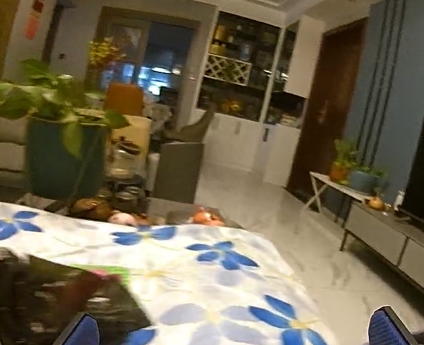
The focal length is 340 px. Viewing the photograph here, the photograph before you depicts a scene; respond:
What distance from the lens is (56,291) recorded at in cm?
19.2

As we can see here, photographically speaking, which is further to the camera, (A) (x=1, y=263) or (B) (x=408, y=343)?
(A) (x=1, y=263)

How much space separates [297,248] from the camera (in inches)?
88.21

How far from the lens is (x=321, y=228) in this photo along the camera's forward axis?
2852 millimetres

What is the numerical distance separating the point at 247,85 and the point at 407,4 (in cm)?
279.0

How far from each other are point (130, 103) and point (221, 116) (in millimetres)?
2145

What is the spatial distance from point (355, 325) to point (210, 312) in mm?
1350

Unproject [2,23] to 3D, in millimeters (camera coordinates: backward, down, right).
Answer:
(-2711, -1592, -2130)

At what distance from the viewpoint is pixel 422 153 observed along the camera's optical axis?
77.92 inches

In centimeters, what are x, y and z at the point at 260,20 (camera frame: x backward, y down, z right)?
(-476.1, -235.5, 69.3)

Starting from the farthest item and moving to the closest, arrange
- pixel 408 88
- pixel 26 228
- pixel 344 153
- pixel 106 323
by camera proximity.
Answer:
1. pixel 344 153
2. pixel 408 88
3. pixel 26 228
4. pixel 106 323

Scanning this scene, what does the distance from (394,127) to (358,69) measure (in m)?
1.069

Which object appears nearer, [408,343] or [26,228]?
[408,343]

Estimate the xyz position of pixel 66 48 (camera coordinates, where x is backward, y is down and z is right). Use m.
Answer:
(-4.567, -1.939, -2.210)

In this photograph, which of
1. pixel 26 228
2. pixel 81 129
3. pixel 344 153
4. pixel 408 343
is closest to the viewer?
pixel 408 343

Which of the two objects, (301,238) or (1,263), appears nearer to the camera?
(1,263)

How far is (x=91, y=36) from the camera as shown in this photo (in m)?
4.599

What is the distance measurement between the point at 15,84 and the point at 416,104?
268.6 centimetres

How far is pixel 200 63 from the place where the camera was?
4882mm

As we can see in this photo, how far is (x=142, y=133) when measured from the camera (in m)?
2.125

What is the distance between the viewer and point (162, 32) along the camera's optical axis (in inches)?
189.28

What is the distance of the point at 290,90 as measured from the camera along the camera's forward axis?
4.485 meters

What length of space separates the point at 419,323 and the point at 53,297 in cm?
180.8
